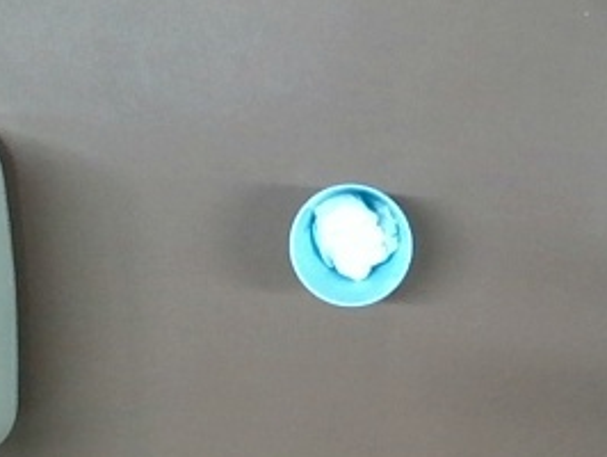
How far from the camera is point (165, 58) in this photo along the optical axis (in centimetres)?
63.4

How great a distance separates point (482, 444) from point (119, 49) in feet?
1.27

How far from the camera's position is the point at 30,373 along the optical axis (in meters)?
0.67

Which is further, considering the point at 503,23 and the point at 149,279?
the point at 149,279

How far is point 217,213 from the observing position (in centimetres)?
64.3

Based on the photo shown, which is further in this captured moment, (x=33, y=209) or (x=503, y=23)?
(x=33, y=209)

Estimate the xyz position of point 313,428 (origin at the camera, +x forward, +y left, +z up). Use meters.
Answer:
(0.653, -0.008, -0.148)

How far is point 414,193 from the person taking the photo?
0.63 metres

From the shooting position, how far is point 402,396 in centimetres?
64.4

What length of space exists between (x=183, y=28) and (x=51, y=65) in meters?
0.10

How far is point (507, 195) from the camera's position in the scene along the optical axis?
620mm

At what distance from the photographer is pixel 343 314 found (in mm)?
642

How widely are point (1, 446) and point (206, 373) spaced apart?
0.17 metres

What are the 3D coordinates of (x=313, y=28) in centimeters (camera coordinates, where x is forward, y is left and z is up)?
(62.1, -0.8, 13.9)

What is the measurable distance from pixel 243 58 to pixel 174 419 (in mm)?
269

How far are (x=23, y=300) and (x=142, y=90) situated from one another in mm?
178

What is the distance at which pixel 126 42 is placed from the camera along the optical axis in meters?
0.64

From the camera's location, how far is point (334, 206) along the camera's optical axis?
60.2cm

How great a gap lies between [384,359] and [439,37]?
23.3 centimetres

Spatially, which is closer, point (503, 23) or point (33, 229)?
point (503, 23)

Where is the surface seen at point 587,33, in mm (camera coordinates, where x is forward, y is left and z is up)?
(602, -197, 135)
